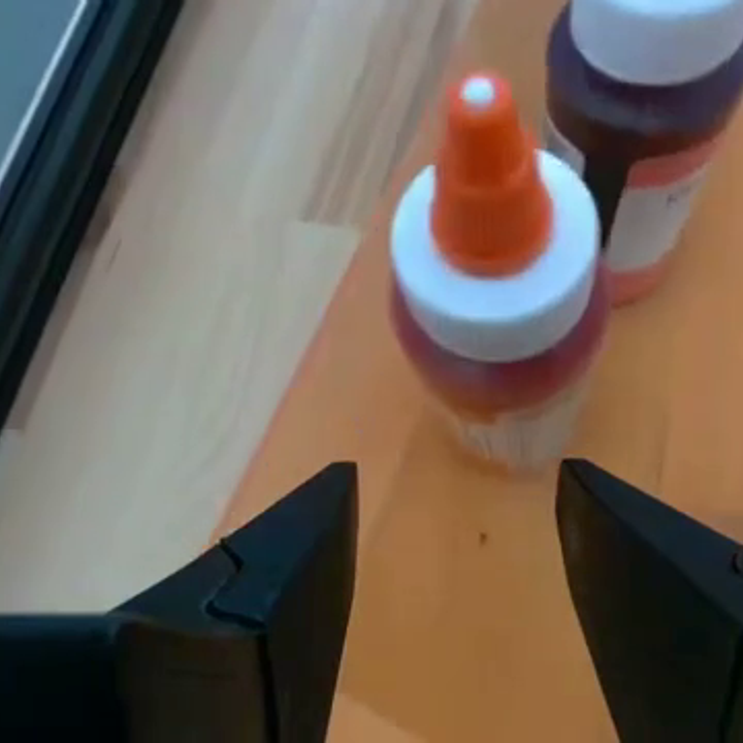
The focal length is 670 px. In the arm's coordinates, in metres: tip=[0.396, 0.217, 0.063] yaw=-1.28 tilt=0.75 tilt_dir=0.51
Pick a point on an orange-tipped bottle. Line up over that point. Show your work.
Orange-tipped bottle: pixel (494, 289)
Where the gripper would land: (491, 544)
Offset right in the image ~ 0.008 m
Offset up in the image ~ 0.026 m
Image right, in the arm's axes = (cos(yaw), sin(yaw)) = (cos(-1.28), sin(-1.28)) = (0.287, -0.958)
Image up, in the arm's axes = (-sin(yaw), cos(yaw)) = (0.958, 0.287)
Move = offset right * image right + offset up * image up = 0.008 * (0.287, -0.958) + 0.026 * (0.958, 0.287) = (0.027, 0.000) m
Target = tip + move = (0.396, 0.217) + (0.027, 0.000) = (0.423, 0.217) m
Distance to move = sqrt(0.027**2 + 0.000**2) = 0.027 m
Already lined up (within 0.02 m)? 0.027 >= 0.02, so no
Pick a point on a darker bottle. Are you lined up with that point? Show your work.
Darker bottle: pixel (651, 104)
Where the gripper would land: (491, 544)
Offset right in the image ~ 0.036 m
Offset up in the image ~ 0.061 m
Image right, in the arm's axes = (cos(yaw), sin(yaw)) = (cos(-1.28), sin(-1.28)) = (0.287, -0.958)
Image up, in the arm's axes = (-sin(yaw), cos(yaw)) = (0.958, 0.287)
Move = offset right * image right + offset up * image up = 0.036 * (0.287, -0.958) + 0.061 * (0.958, 0.287) = (0.069, -0.017) m
Target = tip + move = (0.396, 0.217) + (0.069, -0.017) = (0.465, 0.200) m
Distance to move = sqrt(0.069**2 + (-0.017)**2) = 0.071 m
Lined up (within 0.02 m)? 0.071 >= 0.02, so no
